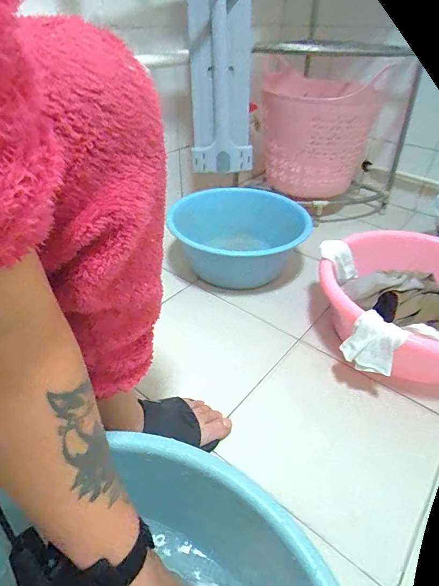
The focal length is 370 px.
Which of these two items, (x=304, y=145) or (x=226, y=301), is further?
(x=304, y=145)

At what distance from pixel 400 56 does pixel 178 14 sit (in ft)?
1.729

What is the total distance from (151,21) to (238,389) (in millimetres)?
907

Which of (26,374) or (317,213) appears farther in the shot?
(317,213)

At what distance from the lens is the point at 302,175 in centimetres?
100.7

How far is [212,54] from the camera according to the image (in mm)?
1020

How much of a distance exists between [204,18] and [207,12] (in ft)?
0.070

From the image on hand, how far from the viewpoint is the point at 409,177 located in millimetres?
1022

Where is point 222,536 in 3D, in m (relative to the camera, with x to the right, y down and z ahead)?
(0.004, 0.272, 0.414)

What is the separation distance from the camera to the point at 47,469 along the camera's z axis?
25.4 centimetres

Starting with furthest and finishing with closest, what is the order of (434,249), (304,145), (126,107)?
(304,145)
(434,249)
(126,107)

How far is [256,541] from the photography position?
40.4 cm

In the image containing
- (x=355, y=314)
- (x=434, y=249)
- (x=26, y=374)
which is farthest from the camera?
(x=434, y=249)

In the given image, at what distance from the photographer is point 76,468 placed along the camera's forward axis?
0.851 feet

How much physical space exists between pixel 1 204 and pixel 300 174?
942 millimetres

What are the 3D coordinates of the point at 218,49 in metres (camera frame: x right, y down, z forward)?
(-0.002, -0.658, 1.001)

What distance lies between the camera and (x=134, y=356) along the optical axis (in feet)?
1.321

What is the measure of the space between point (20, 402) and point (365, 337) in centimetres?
50.6

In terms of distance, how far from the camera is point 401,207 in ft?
3.549

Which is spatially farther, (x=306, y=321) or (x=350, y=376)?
(x=306, y=321)

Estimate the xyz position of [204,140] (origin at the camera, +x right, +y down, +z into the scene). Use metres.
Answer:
(-0.047, -0.471, 1.146)

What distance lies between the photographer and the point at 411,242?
0.760 metres

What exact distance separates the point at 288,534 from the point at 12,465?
9.33 inches
